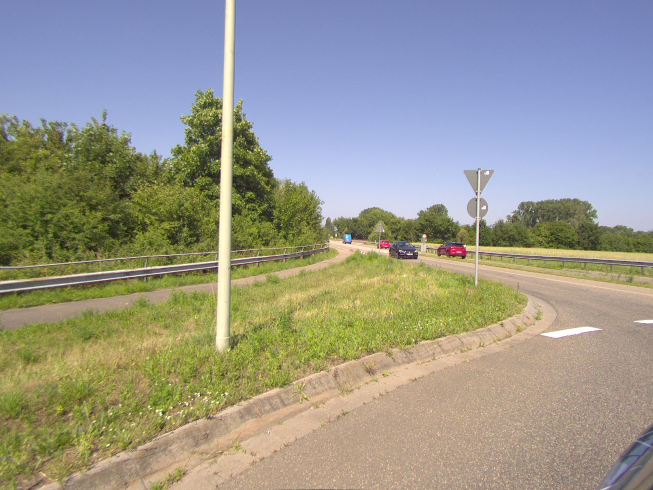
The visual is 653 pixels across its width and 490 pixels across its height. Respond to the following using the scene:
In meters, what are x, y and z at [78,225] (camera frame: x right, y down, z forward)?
(-8.68, -0.67, 14.09)

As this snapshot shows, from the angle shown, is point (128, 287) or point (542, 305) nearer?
point (542, 305)

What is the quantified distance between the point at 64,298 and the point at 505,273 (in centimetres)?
1865

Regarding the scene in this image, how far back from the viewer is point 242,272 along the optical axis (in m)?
18.5

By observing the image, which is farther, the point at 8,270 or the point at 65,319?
the point at 8,270

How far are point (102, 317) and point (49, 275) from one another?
182 inches

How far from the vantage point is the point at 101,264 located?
44.6 feet

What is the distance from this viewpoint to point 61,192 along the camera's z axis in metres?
17.7

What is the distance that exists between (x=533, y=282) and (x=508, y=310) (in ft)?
30.3

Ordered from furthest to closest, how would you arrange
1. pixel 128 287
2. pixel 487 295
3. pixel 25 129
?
pixel 25 129
pixel 128 287
pixel 487 295

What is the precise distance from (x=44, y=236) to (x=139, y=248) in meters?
3.63

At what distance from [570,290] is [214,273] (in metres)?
13.6

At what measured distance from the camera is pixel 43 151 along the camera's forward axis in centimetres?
1576

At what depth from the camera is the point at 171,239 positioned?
19051mm

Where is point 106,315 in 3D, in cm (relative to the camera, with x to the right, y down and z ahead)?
(-477, 146, 874)

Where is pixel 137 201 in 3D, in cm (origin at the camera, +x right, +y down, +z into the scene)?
(-848, -190, 1806)

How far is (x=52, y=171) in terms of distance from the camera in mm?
16322

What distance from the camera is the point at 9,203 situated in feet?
46.2

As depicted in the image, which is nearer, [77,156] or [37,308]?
[37,308]

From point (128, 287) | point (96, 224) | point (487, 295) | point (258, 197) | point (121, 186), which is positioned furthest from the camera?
point (258, 197)

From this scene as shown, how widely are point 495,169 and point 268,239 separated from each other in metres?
18.2

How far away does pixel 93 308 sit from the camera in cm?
986

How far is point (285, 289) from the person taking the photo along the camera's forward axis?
521 inches
